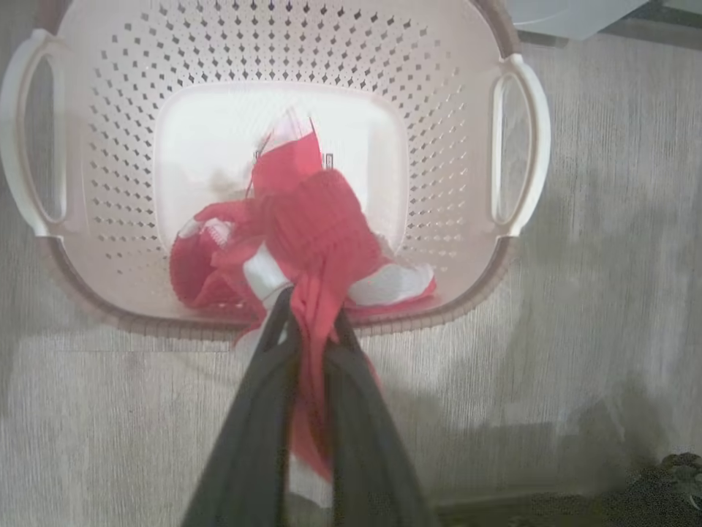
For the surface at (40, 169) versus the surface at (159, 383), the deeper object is the surface at (159, 383).
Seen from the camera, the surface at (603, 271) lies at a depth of 520 millimeters.
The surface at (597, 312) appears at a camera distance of 519 millimeters.
